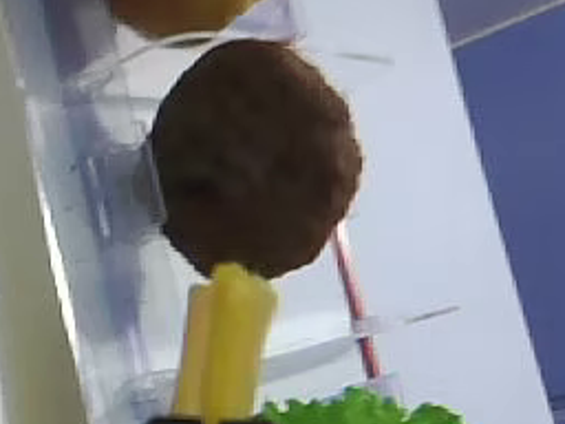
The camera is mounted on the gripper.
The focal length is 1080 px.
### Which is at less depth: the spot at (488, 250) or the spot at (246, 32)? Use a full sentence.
Looking at the spot at (488, 250) and the spot at (246, 32), what sits nearer the lens is the spot at (246, 32).

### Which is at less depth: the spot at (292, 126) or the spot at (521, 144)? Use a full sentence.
Looking at the spot at (292, 126) and the spot at (521, 144), what sits nearer the lens is the spot at (292, 126).

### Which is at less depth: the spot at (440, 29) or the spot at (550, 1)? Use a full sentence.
Looking at the spot at (440, 29) and the spot at (550, 1), what sits nearer the lens is the spot at (440, 29).

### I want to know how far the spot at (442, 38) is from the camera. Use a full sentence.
The range from the camera to the spot at (442, 38) is 71cm.

